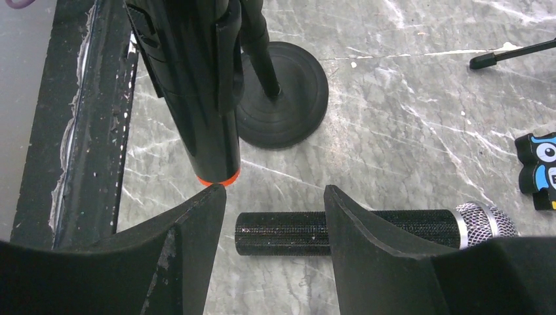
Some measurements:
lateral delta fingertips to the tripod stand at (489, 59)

Around 21 cm right.

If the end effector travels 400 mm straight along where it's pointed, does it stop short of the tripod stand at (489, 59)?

no

